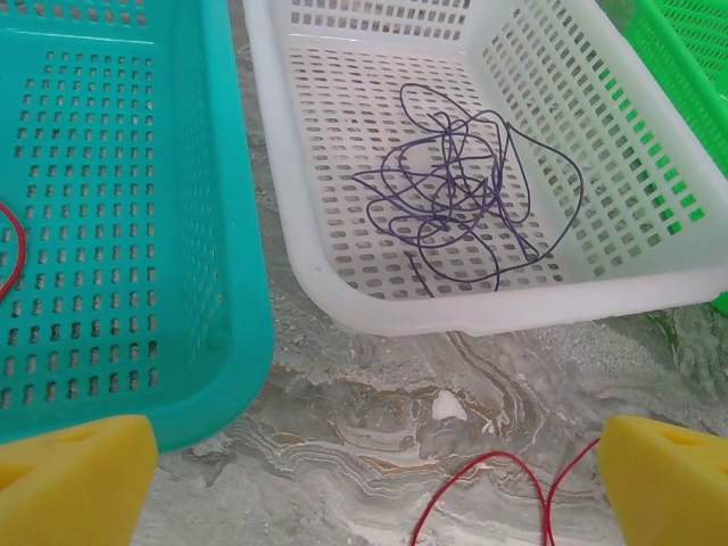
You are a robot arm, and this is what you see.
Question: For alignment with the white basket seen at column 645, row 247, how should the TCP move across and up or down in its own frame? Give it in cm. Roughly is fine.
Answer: You'd move 18 centimetres right and 4 centimetres down.

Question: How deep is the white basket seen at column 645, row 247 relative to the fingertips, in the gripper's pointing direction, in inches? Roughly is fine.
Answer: About 8 inches.

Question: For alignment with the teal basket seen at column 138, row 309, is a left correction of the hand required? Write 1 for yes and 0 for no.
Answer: 1

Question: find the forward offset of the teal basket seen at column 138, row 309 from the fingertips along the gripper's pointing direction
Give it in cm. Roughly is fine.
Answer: 14 centimetres.

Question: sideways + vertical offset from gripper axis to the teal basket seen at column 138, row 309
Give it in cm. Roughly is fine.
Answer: Go 13 centimetres left and 5 centimetres down.

